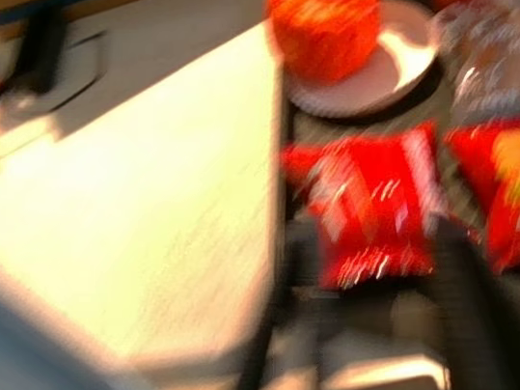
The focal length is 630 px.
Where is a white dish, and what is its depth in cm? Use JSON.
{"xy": [385, 80], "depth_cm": 41.9}
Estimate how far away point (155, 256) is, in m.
0.407
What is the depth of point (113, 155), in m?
0.475
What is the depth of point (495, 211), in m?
0.319
